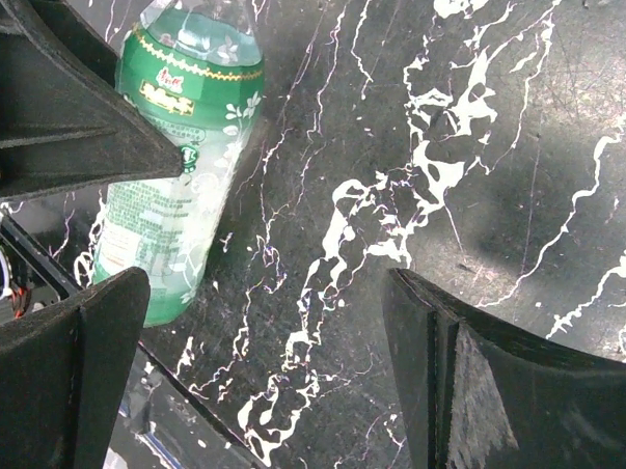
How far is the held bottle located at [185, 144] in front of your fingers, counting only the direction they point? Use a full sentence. The forward distance from the fingertips along the gripper's pointing direction to the held bottle located at [185, 144] is 2.8 inches.
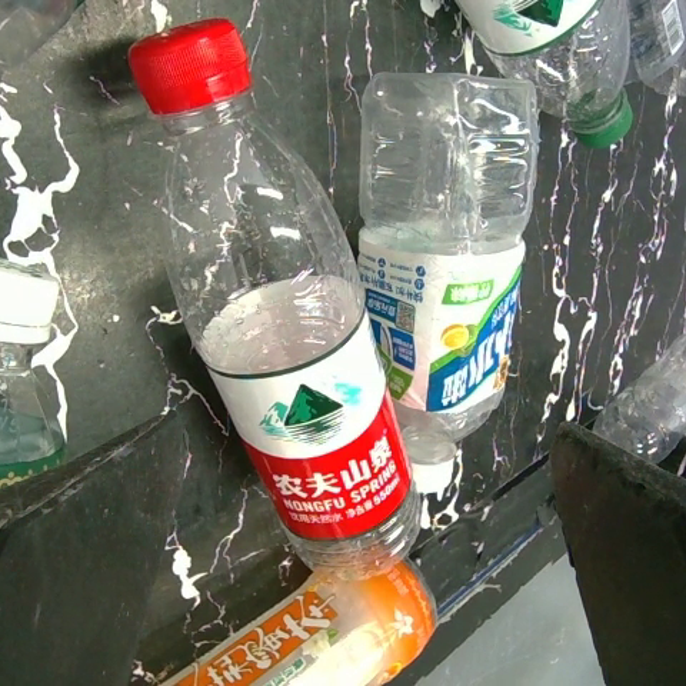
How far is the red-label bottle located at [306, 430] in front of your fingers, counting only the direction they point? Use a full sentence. The forward distance from the fingertips along the gripper's pointing direction to the red-label bottle located at [306, 430] is 1.4 inches.
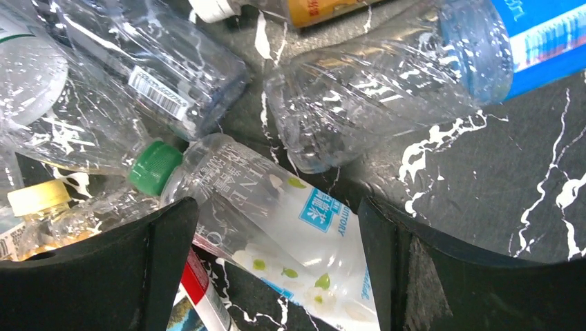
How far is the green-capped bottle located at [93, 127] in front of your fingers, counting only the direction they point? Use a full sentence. The forward distance from the fingertips along the gripper's pointing direction to the green-capped bottle located at [93, 127] is 1.7 inches.
